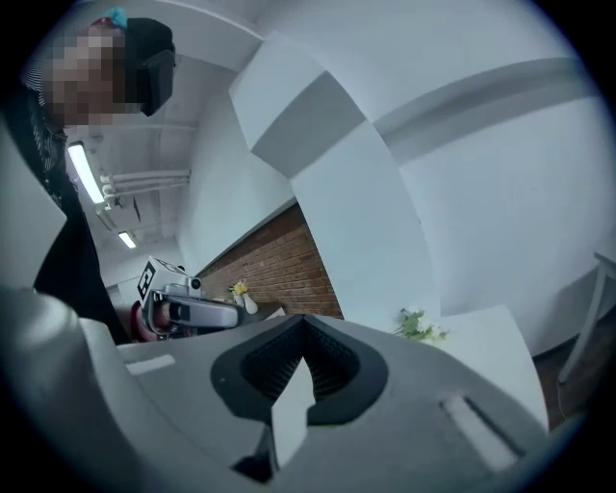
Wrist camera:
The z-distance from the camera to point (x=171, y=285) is seven inches.
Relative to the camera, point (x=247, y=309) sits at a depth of forty-eight inches.
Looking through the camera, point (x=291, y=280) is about forty-four inches away.
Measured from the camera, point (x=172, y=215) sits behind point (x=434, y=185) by ninety-seven inches.
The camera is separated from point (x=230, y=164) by forty inches.
